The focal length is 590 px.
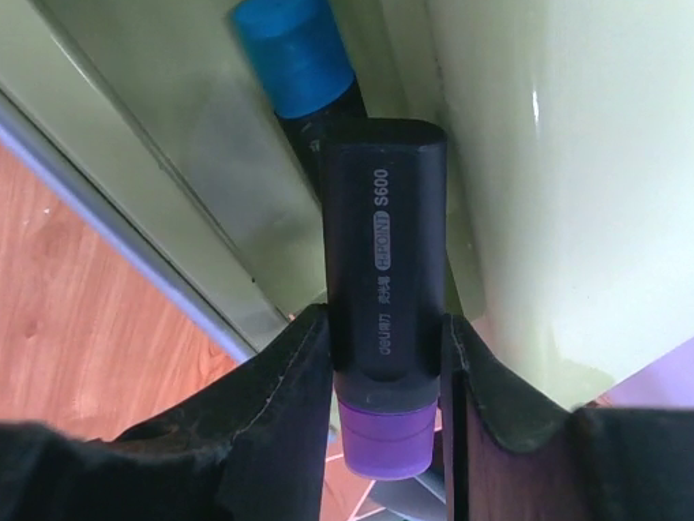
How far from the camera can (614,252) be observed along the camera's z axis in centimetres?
13.8

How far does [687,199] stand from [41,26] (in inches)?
5.40

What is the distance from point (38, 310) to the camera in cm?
28.1

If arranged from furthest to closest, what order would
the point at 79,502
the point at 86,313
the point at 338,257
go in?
1. the point at 86,313
2. the point at 338,257
3. the point at 79,502

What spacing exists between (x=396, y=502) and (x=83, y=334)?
0.226m

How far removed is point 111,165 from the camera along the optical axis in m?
0.105

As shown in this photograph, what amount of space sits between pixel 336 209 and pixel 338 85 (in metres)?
0.042

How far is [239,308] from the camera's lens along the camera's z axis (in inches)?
5.71

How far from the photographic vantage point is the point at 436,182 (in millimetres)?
115

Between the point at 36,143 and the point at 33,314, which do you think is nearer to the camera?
the point at 36,143

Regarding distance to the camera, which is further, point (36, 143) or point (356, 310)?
point (356, 310)

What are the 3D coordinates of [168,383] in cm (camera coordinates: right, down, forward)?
(-10.3, 7.2, 35.8)

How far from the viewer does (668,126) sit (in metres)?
0.111

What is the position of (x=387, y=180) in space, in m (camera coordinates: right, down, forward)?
(0.008, -0.016, 0.114)

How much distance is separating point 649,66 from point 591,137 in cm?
1.5

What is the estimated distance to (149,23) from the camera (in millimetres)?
148

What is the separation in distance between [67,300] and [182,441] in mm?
242

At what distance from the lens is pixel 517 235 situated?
12.0cm

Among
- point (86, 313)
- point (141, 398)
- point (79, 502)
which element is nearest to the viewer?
point (79, 502)

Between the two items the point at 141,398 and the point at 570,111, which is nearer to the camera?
the point at 570,111

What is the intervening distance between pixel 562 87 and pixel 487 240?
1.69 inches

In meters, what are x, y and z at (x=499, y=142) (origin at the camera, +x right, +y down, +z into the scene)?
(0.027, -0.021, 0.100)

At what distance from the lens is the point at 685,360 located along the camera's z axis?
470mm
